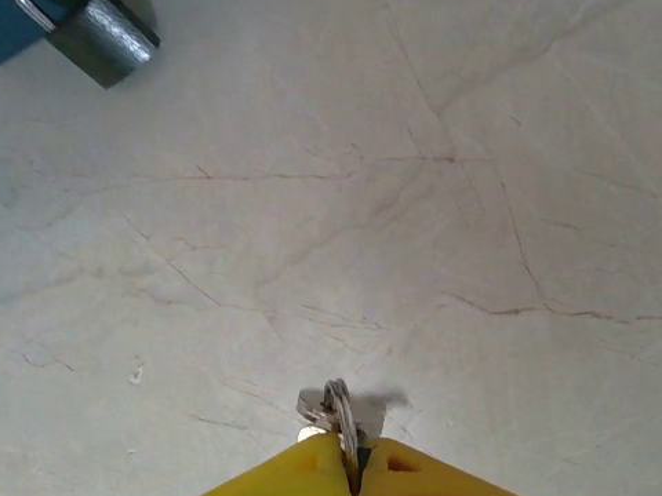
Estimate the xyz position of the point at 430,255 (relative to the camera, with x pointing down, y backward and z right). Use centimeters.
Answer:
(0.3, -18.4, 3.4)

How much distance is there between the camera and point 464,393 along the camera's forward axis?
18.1 cm

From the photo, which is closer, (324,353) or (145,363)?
(324,353)

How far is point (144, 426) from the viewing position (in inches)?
9.27

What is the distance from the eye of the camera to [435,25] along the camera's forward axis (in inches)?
7.12

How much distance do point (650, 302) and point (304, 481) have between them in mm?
132

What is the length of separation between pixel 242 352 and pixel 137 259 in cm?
6.3

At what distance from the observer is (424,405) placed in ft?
0.612

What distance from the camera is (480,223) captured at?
0.581 ft

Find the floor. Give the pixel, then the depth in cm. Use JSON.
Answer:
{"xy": [533, 141], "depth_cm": 17.0}

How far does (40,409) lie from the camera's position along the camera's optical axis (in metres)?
0.260

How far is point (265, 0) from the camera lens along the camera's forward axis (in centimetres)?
20.5

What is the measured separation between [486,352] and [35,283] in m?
0.208

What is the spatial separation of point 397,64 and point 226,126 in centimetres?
7.1

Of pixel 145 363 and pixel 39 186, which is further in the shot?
pixel 39 186

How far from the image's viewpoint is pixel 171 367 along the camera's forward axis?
0.228m

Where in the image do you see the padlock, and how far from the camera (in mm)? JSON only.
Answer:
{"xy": [108, 35], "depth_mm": 209}

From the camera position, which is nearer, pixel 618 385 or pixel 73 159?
pixel 618 385

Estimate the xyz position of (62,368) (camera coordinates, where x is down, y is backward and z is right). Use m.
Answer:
(0.056, -0.253, -0.125)

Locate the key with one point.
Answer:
(337, 416)
